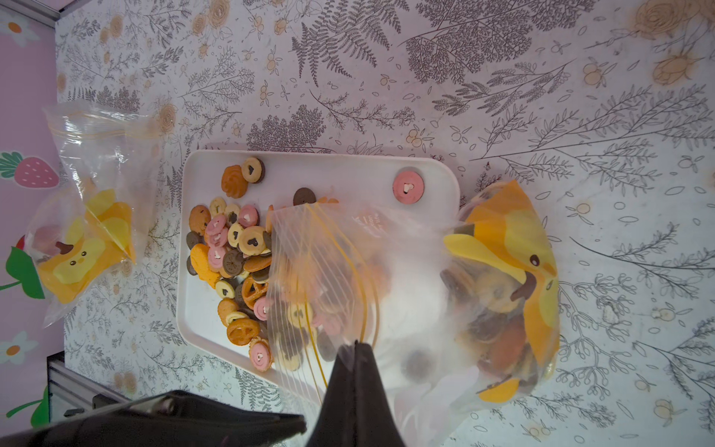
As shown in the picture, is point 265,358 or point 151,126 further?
point 151,126

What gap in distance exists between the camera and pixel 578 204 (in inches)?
8.21

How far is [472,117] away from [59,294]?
0.67 m

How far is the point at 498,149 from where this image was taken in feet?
0.75

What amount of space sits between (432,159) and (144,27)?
1.742 feet

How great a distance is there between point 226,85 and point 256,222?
0.19 m

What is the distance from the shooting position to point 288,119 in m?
0.32

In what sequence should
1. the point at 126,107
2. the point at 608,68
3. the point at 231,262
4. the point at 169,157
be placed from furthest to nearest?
the point at 126,107, the point at 169,157, the point at 231,262, the point at 608,68

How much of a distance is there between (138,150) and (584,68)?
0.56m

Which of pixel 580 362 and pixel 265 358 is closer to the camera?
pixel 580 362

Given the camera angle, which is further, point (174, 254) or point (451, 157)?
point (174, 254)

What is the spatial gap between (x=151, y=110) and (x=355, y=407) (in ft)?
1.77

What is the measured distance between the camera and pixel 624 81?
0.20 m

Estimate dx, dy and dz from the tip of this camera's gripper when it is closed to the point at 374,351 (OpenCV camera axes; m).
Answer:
(0.009, 0.002, 0.013)

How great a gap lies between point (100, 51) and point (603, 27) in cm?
75.5

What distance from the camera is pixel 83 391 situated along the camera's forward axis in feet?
1.70

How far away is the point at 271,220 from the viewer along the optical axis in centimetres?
29.3

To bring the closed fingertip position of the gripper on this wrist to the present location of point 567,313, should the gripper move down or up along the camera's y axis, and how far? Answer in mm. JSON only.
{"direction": "down", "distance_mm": 24}

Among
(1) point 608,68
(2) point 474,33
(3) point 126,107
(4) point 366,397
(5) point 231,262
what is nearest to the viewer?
(4) point 366,397

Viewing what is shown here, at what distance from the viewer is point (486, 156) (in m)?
0.23

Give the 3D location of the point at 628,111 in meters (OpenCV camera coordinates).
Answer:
(0.216, -0.078, 0.196)

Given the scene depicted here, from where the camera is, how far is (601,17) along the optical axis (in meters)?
0.20

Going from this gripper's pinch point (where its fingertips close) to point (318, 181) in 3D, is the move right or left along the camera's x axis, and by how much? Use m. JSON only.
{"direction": "left", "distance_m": 0.041}

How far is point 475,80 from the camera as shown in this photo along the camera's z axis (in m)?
0.23

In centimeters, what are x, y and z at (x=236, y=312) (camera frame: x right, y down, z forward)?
(-15.2, 11.4, 32.7)

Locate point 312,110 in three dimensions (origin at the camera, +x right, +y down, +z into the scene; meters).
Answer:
(-0.048, -0.122, 0.302)

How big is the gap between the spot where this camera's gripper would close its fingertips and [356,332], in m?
0.01
